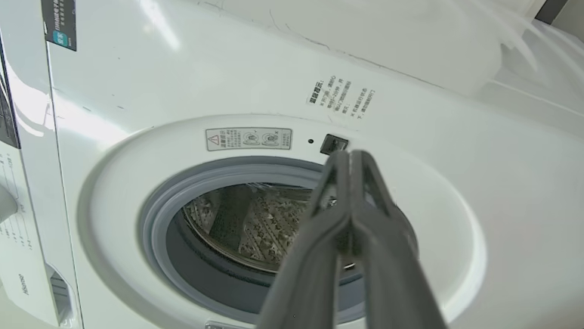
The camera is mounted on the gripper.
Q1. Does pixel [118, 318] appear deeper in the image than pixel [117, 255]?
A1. Yes

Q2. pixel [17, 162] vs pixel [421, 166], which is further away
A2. pixel [17, 162]

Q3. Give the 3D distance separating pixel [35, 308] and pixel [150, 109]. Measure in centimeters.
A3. 48.9

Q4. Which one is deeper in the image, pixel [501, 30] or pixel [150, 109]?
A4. pixel [501, 30]

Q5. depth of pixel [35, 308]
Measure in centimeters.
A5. 63.2

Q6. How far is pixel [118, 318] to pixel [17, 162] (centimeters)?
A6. 30.5

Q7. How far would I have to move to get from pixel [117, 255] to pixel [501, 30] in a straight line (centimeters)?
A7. 62.5

